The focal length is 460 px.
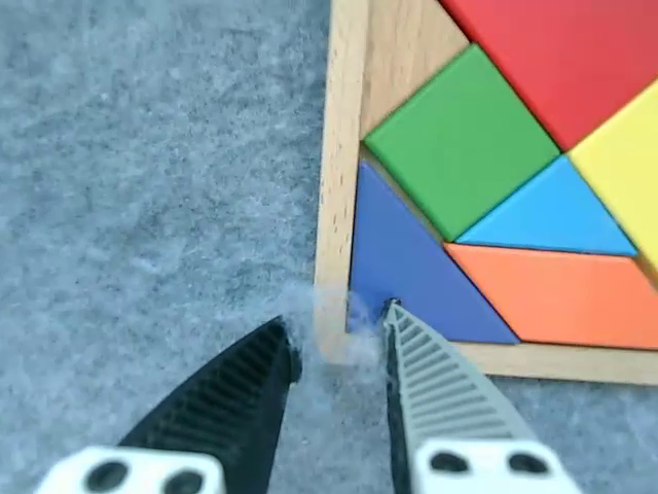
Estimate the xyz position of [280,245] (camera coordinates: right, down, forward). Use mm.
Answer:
(-14, 0, 132)

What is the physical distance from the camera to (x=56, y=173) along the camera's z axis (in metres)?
0.130

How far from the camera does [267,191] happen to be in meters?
0.129

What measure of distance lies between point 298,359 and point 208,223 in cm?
4.6

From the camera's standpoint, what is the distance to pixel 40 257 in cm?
13.5

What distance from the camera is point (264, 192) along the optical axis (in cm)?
12.9

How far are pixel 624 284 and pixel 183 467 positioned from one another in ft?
0.373

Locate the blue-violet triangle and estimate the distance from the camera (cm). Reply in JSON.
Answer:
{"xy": [412, 272], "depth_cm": 12.4}

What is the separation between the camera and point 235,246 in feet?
0.436

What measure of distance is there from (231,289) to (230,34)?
6.9 cm

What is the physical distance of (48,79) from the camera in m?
0.125

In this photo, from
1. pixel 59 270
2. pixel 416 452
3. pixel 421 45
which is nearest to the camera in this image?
pixel 416 452

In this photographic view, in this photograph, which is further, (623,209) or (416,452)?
(623,209)

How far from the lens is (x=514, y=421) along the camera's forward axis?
0.274ft

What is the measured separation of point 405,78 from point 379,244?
42mm

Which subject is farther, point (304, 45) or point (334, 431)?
point (334, 431)

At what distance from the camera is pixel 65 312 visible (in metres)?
0.139

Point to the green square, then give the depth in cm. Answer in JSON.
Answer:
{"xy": [463, 140], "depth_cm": 11.5}

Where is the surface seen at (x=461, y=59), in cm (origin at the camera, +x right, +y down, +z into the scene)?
(3.2, -4.5, 11.1)
